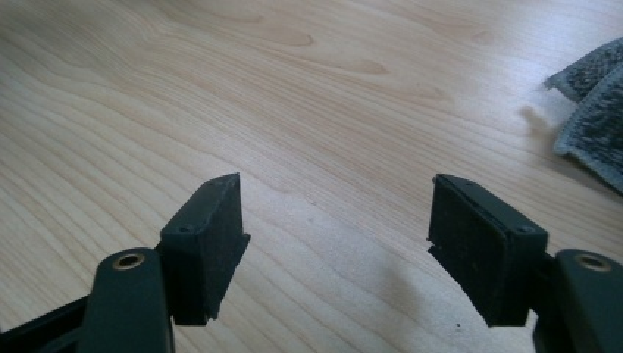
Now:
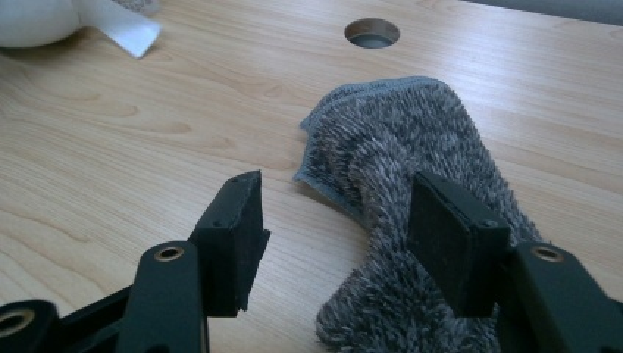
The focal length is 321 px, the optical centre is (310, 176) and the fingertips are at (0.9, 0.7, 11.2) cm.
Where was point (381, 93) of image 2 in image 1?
out of view
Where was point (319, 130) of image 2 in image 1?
[619, 90]
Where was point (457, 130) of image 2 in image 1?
out of view
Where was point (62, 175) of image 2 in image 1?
[237, 107]
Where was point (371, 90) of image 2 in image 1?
out of view
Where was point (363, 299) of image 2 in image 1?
out of view
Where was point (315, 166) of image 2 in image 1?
[589, 138]
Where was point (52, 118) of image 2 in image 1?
[211, 38]
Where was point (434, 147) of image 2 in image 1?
out of view
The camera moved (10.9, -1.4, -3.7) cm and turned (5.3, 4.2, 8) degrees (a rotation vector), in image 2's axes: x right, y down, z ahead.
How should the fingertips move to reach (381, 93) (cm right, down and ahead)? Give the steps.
Same point in image 1: out of view, so can't triangulate
Depth ≈ 18.4 cm
Right of the camera = (x - centre x) · depth / focal length = (381 - 310) · 18.4 / 321 = 4.1 cm
Down from the camera = (y - centre y) · depth / focal length = (93 - 176) · 18.4 / 321 = -4.8 cm
From the fingertips = (right, down, depth) - fingertips = (4.1, -4.8, 18.4) - (0.9, 0.7, 11.2) = (3.2, -5.5, 7.2) cm
Between the fingers? no
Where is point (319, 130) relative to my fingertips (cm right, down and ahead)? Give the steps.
Same point in image 1: (619, 90)
Lens distortion: small
Corrected for the turn = (619, 90) rotated by (-5.3, -4.2, -8) degrees = (559, 89)
Shift in x = 559 - 319 = 240 px
Pixels from centre = 559 - 310 = 249 px
Depth = (focal length · move right - pixels from centre · move ahead) / shift = (321 · 10.9 - 249 · (-3.7)) / 240 = (3498.9 - (-921.3)) / 240 = 4420.2 / 240 = 18.4 cm
Right of the camera = (x - centre x) · depth / focal length = (319 - 310) · 18.4 / 321 = 0.5 cm
Down from the camera = (y - centre y) · depth / focal length = (130 - 176) · 18.4 / 321 = -2.6 cm
From the fingertips = (right, down, depth) - fingertips = (0.5, -2.6, 18.4) - (0.9, 0.7, 11.2) = (-0.4, -3.3, 7.2) cm
Between the fingers? no
